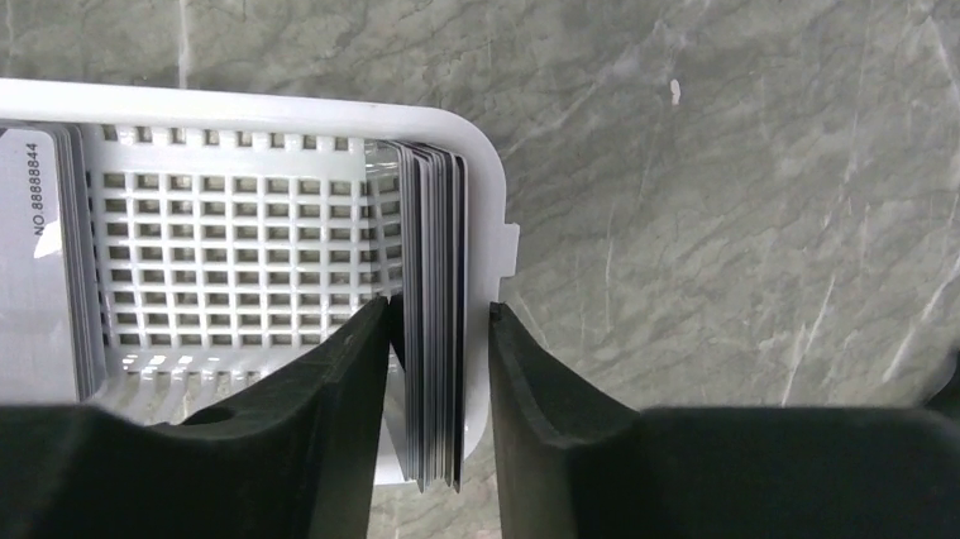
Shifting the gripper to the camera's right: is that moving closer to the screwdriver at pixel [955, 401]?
Yes
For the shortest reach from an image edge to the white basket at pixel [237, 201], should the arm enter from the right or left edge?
Left
